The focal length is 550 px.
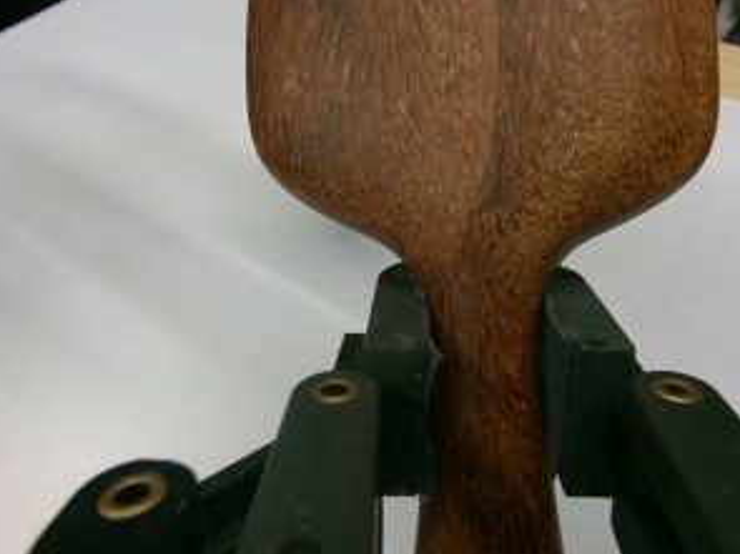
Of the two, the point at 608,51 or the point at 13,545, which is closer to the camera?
the point at 608,51

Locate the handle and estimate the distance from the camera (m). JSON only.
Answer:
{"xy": [490, 387], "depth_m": 0.073}

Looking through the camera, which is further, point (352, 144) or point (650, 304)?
point (650, 304)

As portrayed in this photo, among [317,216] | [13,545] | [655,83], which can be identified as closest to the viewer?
[655,83]

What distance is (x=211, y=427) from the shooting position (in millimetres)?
233

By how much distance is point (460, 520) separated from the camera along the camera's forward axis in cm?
7.5

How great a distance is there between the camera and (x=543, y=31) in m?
0.073

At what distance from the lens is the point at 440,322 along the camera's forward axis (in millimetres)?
76

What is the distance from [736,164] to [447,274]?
268mm

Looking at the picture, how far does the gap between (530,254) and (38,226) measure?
0.330 meters

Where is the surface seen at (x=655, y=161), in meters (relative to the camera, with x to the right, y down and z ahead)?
(0.041, -0.017, 0.074)

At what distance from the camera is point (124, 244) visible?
308 millimetres

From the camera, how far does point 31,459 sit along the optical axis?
0.239 metres

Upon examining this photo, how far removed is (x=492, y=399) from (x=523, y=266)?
0.019 m

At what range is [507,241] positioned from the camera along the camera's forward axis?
7.5 cm

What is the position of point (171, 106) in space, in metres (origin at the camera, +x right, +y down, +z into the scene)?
(-0.132, -0.115, 0.382)

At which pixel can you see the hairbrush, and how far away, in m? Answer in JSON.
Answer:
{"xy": [482, 101], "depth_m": 0.075}

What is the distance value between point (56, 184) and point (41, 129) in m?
0.066

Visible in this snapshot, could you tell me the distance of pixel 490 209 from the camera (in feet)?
0.248
